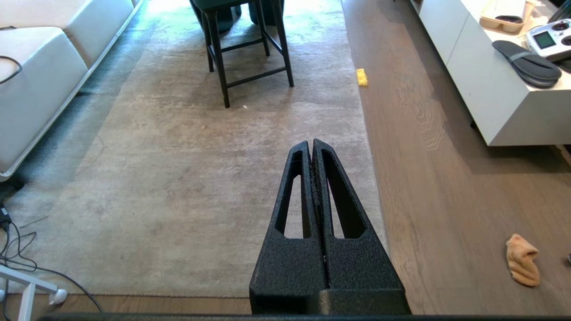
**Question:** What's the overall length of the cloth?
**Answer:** 17 cm

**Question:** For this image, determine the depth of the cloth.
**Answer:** 98 cm

